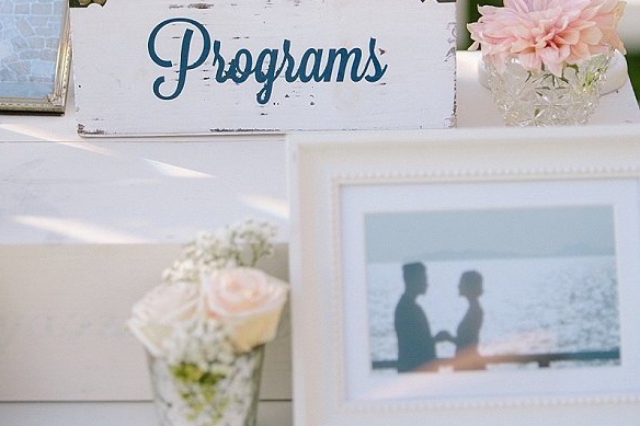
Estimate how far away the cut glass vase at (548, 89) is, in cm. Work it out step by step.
Endpoints: (484, 62), (611, 59)
Real span ≈ 9.0 cm
Span in pixels = √((611 − 484)² + (62 − 59)²) = 127 px
Focal length ≈ 2210 px
Depth = focal length × real span / span in pixels = 2210 × 9.0 / 127 = 156.6 cm
